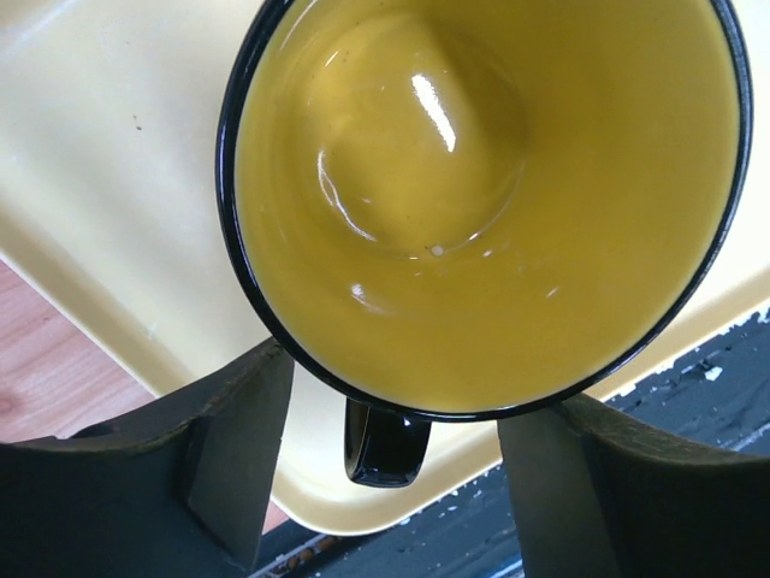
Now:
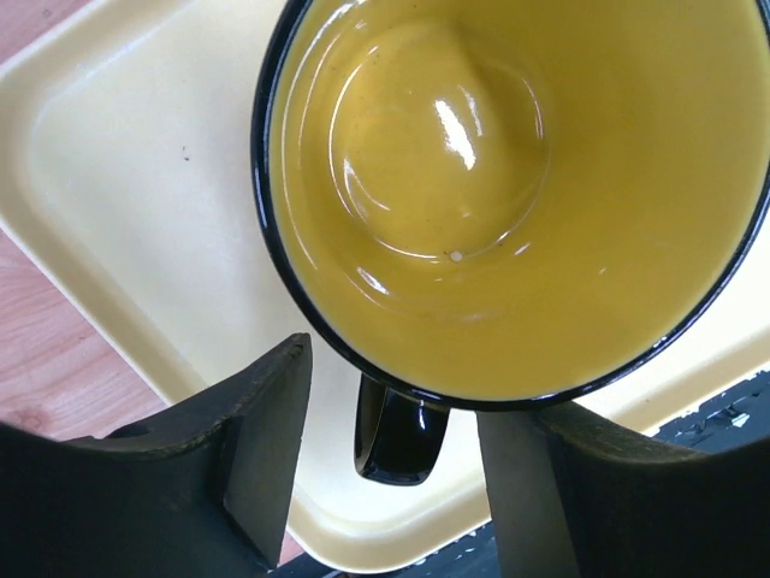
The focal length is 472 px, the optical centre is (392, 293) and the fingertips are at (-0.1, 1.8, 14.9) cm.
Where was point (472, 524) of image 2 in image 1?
[458, 481]
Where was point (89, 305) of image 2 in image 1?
[49, 286]
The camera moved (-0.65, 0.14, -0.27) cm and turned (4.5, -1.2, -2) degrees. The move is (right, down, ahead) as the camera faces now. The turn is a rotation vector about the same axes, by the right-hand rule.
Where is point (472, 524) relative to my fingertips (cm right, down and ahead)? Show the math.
In image 1: (458, 481)
Lens distortion: small
Without the rotation = (458, 481) rotated by (-4.5, 1.2, 2) degrees = (463, 529)
Disparity in x = 463 − 472 = -9 px, too small to triangulate
Estimated depth ≈ 19.6 cm
Right of the camera = (x − centre x) × depth ÷ focal length = (472 − 392) × 19.6 ÷ 472 = 3.3 cm
Down from the camera = (y − centre y) × depth ÷ focal length = (524 − 293) × 19.6 ÷ 472 = 9.6 cm
From the fingertips = (right, down, depth) − fingertips = (3.3, 9.6, 19.6) − (-0.1, 1.8, 14.9) = (3.4, 7.8, 4.7) cm
Would closing now pinch that exact spot? no
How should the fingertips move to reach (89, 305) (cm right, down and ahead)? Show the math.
In image 1: (49, 286)
Lens distortion: small
Without the rotation = (49, 286) rotated by (-4.5, 1.2, 2) degrees = (63, 311)
Disparity in x = 63 − 89 = -26 px
Pixels from centre = 63 − 392 = -329 px
Depth = (focal length × move right − pixels from centre × move ahead) ÷ disparity = (472 × (-0.65) − (-329) × (-0.27)) ÷ (-26) = (-306.8 − 88.83) ÷ (-26) = -395.63 ÷ (-26) = 15.2 cm
Right of the camera = (x − centre x) × depth ÷ focal length = (89 − 392) × 15.2 ÷ 472 = -9.8 cm
Down from the camera = (y − centre y) × depth ÷ focal length = (305 − 293) × 15.2 ÷ 472 = 0.4 cm
From the fingertips = (right, down, depth) − fingertips = (-9.8, 0.4, 15.2) − (-0.1, 1.8, 14.9) = (-9.7, -1.4, 0.3) cm
Would closing now pinch that exact spot? no
